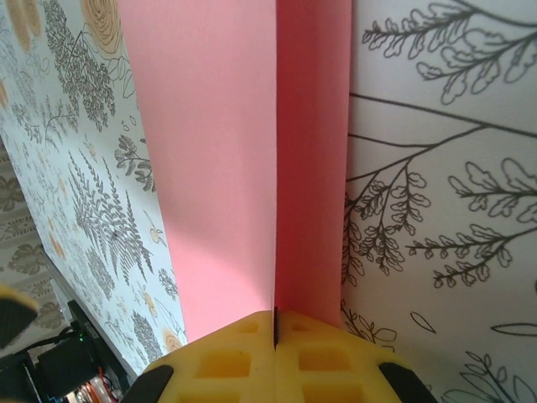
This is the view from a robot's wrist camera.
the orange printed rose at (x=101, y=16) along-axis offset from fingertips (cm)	8.0
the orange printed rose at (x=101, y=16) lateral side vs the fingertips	left
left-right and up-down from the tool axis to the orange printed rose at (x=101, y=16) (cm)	6.8 to the left, 8.4 up
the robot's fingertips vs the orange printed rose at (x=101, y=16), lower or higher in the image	lower
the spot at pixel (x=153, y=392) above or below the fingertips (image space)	below
